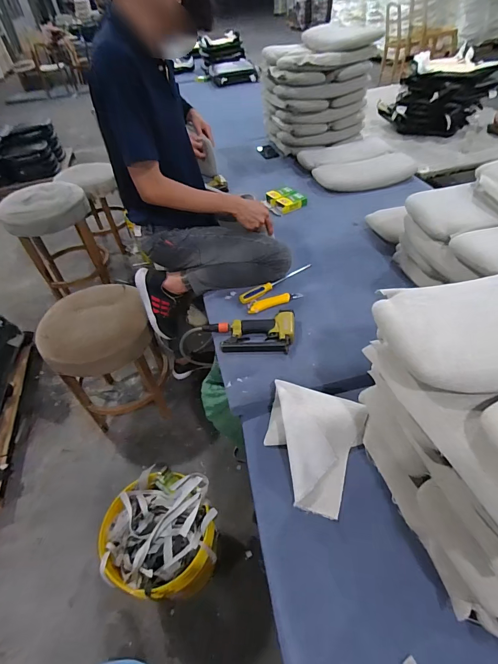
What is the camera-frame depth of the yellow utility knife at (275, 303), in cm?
105.3
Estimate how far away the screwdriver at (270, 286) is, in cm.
112.0
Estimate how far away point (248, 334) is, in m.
0.940
